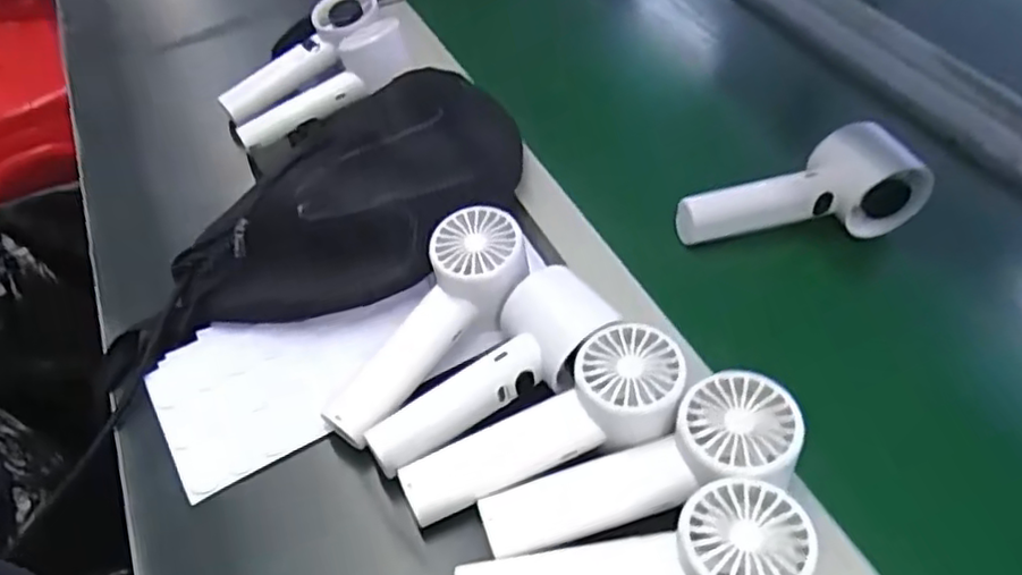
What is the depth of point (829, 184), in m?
0.463
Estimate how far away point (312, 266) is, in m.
0.455
